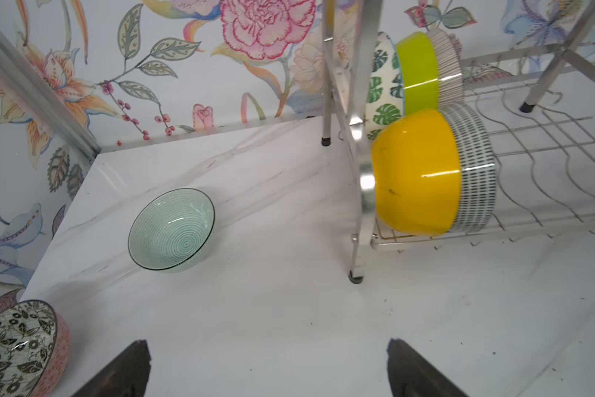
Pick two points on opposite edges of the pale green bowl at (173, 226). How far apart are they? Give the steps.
True span ~ 10.1 cm
Edge pixels: (133, 223), (210, 235)
Span in pixels = sqrt((210 - 133)**2 + (235 - 223)**2) = 78 px
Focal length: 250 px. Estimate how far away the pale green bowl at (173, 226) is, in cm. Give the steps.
Distance from the camera = focal length * true span / span in pixels = 250 * 10.1 / 78 = 32.4 cm
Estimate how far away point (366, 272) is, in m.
0.295
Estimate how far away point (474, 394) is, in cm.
21.9
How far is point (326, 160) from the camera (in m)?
0.407
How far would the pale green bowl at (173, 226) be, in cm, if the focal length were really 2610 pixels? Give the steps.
Distance from the camera = focal length * true span / span in pixels = 2610 * 10.1 / 78 = 338.0 cm
